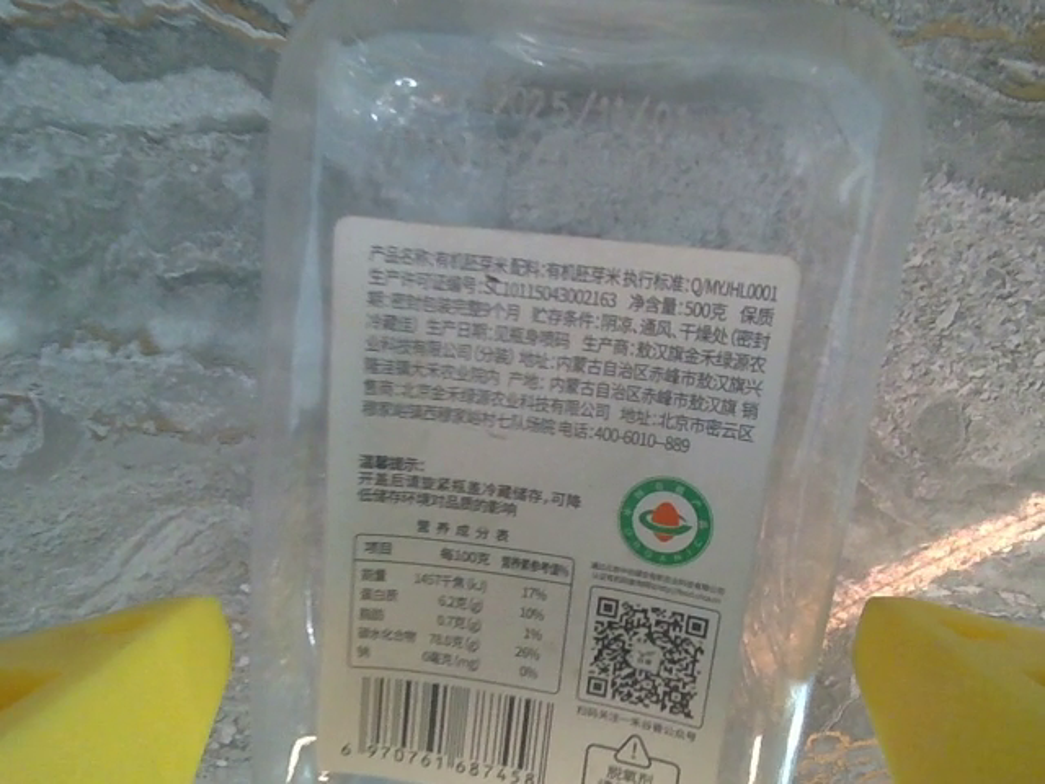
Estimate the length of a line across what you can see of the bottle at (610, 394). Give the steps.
True span ≈ 13.2 cm
Edge pixels: (262, 385), (870, 402)
Span in pixels = √((870 - 262)² + (402 - 385)²) = 608 px
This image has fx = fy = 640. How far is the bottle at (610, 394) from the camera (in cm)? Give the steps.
Distance = focal length × true span / span in pixels = 640 × 13.2 / 608 = 13.9 cm
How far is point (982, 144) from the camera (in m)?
0.121
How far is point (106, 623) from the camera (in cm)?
8.1
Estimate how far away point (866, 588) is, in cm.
13.8
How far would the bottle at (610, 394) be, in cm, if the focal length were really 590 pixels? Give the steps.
Distance = focal length × true span / span in pixels = 590 × 13.2 / 608 = 12.8 cm
